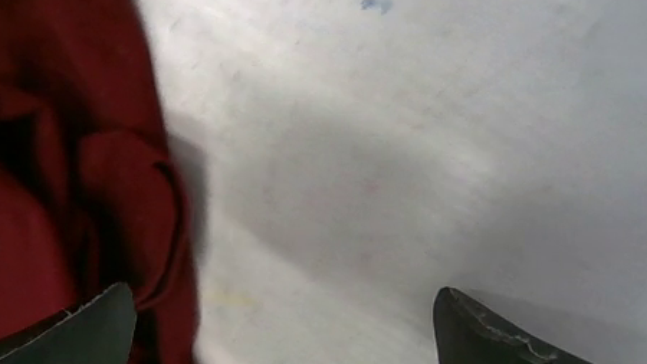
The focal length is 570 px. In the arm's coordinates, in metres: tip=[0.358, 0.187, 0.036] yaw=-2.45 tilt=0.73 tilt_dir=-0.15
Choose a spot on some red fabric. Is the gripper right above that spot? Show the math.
Red fabric: pixel (13, 186)
Where the gripper would land: (322, 271)
Gap right in the image ≈ -0.097 m
Gap up in the image ≈ 0.018 m
Image right, in the arm's axes = (cos(yaw), sin(yaw)) = (cos(-2.45), sin(-2.45)) = (-0.770, -0.638)
Image up, in the arm's axes = (-sin(yaw), cos(yaw)) = (0.638, -0.770)
Move = gap right × image right + gap up × image up = -0.097 × (-0.770, -0.638) + 0.018 × (0.638, -0.770) = (0.086, 0.048) m
New position = tip + move = (0.358, 0.187) + (0.086, 0.048) = (0.444, 0.235) m
Length of the move = √(0.086² + 0.048²) = 0.098 m
Lined up (within 0.02 m)? 0.098 ≥ 0.02, so no
